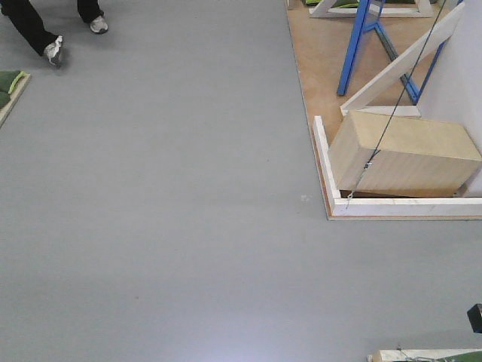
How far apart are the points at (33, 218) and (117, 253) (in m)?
0.429
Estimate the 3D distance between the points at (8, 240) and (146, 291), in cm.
61.5
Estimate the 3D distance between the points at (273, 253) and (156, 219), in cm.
50.4
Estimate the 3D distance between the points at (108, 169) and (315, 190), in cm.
97.7
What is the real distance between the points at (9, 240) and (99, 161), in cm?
52.1
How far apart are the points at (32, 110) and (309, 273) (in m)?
1.677
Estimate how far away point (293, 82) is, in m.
2.168
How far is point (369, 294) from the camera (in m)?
1.344
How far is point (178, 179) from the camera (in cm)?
169.1
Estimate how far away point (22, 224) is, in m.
1.549
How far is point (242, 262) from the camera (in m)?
1.418
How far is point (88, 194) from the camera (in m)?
1.654
